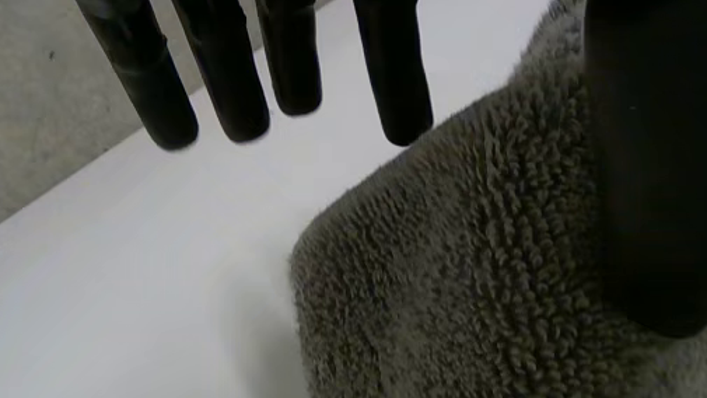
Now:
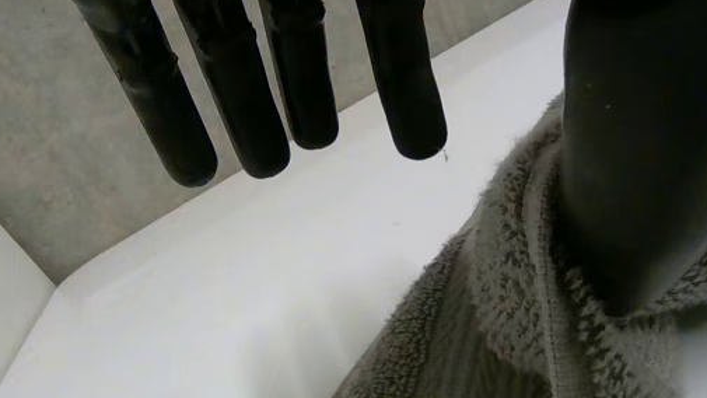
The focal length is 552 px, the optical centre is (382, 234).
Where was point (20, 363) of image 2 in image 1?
out of view
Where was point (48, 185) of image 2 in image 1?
out of view
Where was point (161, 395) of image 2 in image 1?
out of view
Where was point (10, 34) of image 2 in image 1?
out of view
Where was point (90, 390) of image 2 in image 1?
out of view
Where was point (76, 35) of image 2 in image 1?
out of view
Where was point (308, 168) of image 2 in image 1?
[98, 215]
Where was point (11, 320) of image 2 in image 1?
out of view
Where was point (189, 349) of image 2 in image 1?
out of view
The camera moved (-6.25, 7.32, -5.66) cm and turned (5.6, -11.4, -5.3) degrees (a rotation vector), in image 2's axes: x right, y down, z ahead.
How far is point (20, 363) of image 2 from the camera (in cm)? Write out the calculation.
Match in image 1: out of view, so can't triangulate
Depth ≈ 44.2 cm
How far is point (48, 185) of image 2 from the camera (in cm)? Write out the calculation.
Match in image 1: out of view, so can't triangulate
Depth ≈ 60.3 cm
